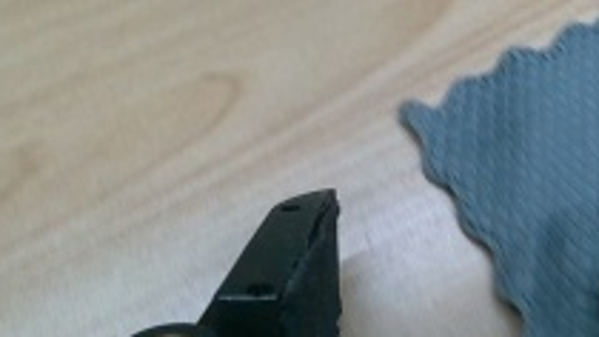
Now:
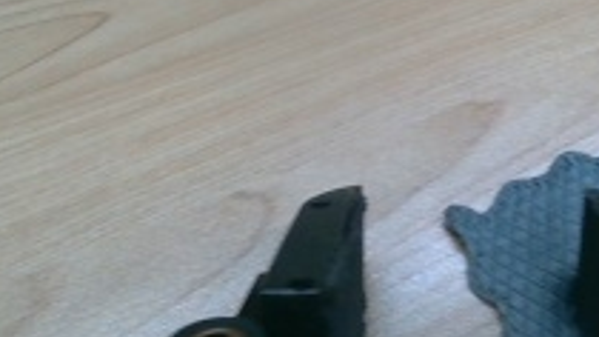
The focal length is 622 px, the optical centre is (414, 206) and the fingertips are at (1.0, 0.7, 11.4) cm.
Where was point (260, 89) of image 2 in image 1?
out of view
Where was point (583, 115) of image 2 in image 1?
[529, 2]
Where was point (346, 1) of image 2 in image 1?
out of view
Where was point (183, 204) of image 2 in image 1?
[158, 84]
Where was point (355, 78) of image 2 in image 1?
out of view
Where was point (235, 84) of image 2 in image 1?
out of view
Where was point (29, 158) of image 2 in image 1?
[14, 47]
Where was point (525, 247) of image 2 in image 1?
[475, 136]
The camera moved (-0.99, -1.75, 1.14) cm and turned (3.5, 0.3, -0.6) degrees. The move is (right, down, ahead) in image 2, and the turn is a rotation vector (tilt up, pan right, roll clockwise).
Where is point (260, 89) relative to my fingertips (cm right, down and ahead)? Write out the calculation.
In image 1: out of view, so can't triangulate
Estimated depth: about 13.3 cm
Right of the camera = (x - centre x) * depth / focal length = (260 - 414) * 13.3 / 622 = -3.3 cm
Down from the camera = (y - centre y) * depth / focal length = (89 - 206) * 13.3 / 622 = -2.5 cm
Offset = (right, down, depth) - fingertips = (-3.3, -2.5, 13.3) - (1.0, 0.7, 11.4) = (-4.3, -3.2, 1.9) cm
Is that point where the fingertips would close? no
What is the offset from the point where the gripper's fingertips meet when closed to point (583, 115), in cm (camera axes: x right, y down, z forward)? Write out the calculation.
In image 1: (529, 2)
Lens distortion: small
Without the rotation = (529, 2) rotated by (-3.5, -0.3, 0.6) degrees = (526, 45)
Disparity in y = 45 - 115 = -70 px
Pixels from centre = 45 - 206 = -161 px
Depth = (focal length * move down - pixels from centre * move ahead) / disparity = (622 * (-1.75) - (-161) * 1.14) / (-70) = (-1088.5 - (-183.54)) / (-70) = -904.96 / (-70) = 12.9 cm
Right of the camera = (x - centre x) * depth / focal length = (583 - 414) * 12.9 / 622 = 3.5 cm
Down from the camera = (y - centre y) * depth / focal length = (115 - 206) * 12.9 / 622 = -1.9 cm
Offset = (right, down, depth) - fingertips = (3.5, -1.9, 12.9) - (1.0, 0.7, 11.4) = (2.5, -2.6, 1.5) cm
Is that point where the fingertips would close? no
